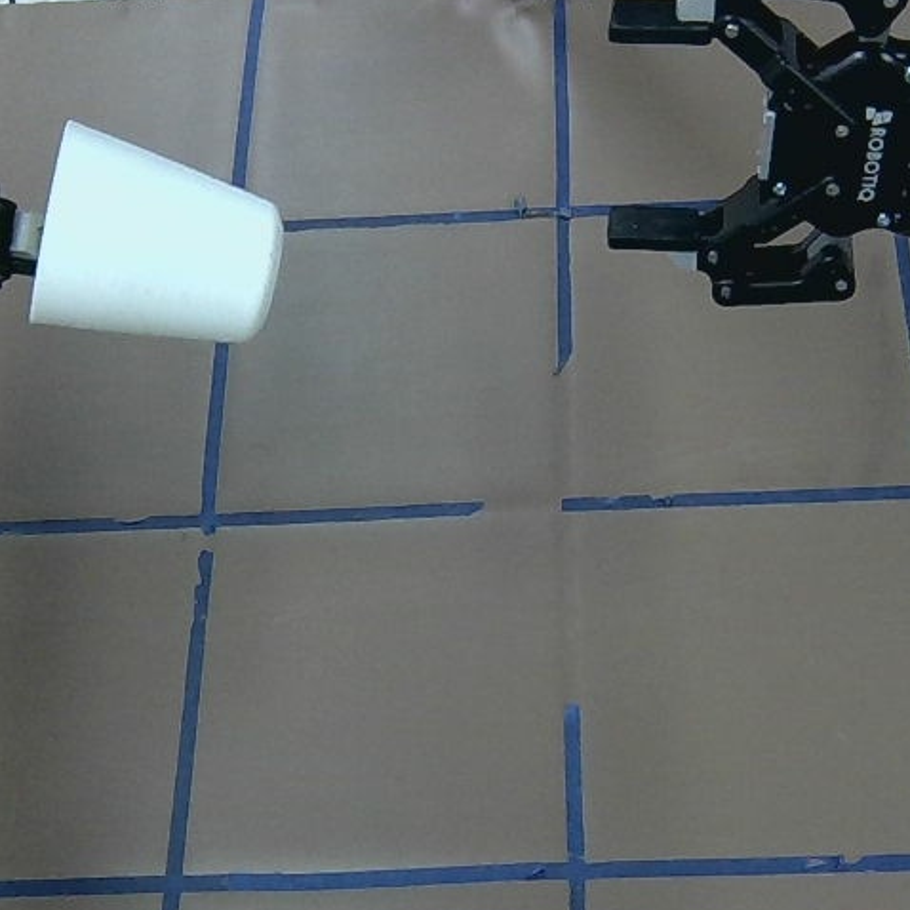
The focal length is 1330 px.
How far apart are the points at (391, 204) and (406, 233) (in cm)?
2.7
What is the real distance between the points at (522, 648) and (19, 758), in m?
0.321
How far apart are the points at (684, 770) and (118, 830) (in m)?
0.346
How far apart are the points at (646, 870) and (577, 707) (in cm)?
10.8
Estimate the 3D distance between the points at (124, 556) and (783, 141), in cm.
55.7
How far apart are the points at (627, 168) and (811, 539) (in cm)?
32.5
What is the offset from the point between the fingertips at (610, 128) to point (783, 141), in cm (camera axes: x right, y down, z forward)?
6.5, 1.0, -1.6
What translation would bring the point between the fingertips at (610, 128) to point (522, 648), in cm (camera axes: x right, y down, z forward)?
-3.9, 23.4, 32.1
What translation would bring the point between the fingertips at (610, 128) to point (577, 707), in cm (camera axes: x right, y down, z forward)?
-0.4, 26.9, 30.2
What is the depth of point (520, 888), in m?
0.782
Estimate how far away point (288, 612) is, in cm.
86.6
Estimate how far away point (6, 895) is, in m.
0.799
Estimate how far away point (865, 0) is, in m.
0.462
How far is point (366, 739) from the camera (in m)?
0.828
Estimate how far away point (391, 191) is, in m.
0.999
